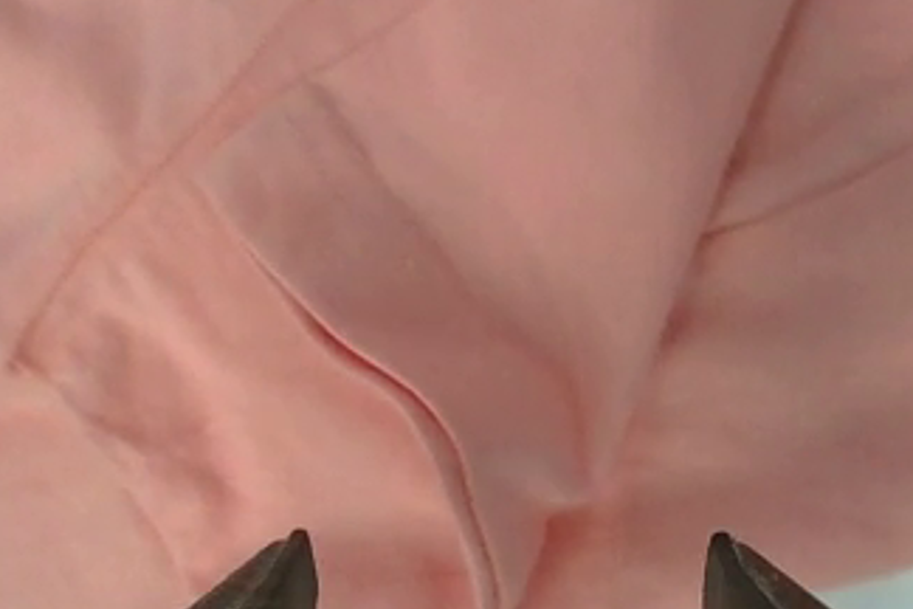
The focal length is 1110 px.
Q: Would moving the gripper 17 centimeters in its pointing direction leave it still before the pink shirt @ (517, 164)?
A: no
